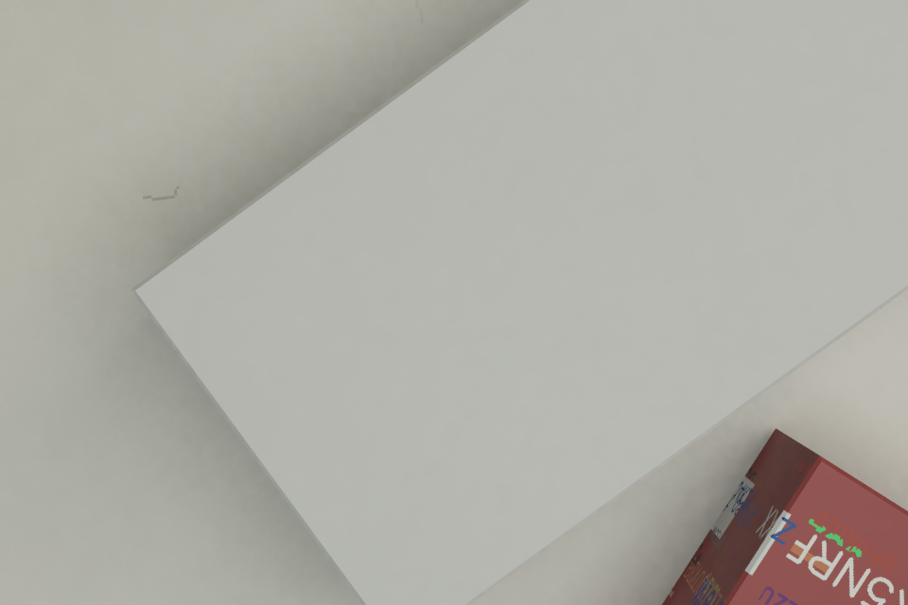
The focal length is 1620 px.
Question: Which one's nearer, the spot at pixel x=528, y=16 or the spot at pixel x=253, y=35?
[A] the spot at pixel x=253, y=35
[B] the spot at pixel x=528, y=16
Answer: [B] the spot at pixel x=528, y=16

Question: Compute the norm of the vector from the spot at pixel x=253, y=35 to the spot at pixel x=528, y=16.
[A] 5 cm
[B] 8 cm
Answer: [B] 8 cm

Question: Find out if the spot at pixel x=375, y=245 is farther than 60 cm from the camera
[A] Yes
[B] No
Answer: [B] No

